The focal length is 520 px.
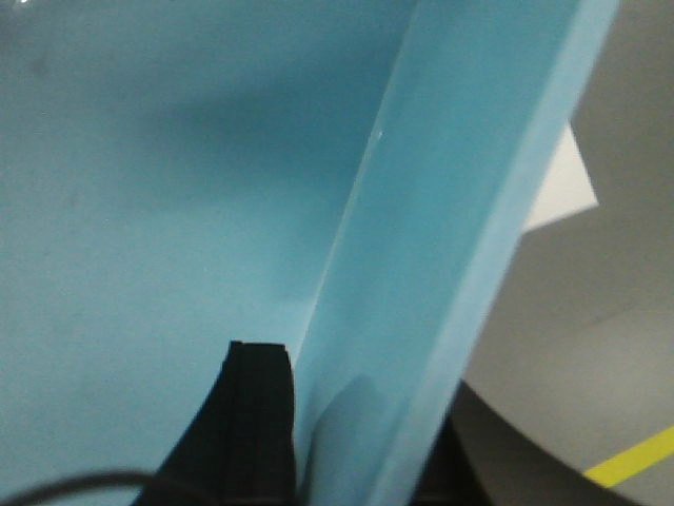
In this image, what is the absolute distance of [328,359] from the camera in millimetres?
133

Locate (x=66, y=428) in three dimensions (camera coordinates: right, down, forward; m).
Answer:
(-0.093, 0.067, 0.182)

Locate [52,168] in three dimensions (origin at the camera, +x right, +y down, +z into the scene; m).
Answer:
(-0.089, -0.021, 0.164)

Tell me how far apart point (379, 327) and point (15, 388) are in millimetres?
143

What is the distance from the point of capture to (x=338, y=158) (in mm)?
177

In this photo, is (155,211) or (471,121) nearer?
(471,121)

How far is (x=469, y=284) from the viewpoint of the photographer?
70 mm

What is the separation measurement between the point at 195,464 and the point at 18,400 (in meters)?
0.138

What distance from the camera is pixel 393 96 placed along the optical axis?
157mm

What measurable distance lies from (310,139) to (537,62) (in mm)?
112

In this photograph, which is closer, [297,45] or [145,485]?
[145,485]

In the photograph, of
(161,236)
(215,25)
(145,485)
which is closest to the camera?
(145,485)

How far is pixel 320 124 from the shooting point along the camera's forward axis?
17.3cm

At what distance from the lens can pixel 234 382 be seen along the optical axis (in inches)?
3.75

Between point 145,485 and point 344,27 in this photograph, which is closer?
point 145,485

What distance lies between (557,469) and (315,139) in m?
0.129

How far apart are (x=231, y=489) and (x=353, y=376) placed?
3.8 centimetres

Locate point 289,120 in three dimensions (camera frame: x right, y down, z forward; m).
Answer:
(-0.016, -0.038, 0.172)

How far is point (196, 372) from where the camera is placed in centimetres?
18.6

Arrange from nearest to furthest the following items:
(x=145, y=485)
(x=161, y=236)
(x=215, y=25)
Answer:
(x=145, y=485)
(x=215, y=25)
(x=161, y=236)

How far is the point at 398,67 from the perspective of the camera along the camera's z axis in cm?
16.0

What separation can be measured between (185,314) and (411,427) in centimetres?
12.8

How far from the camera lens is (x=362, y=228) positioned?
0.146 metres
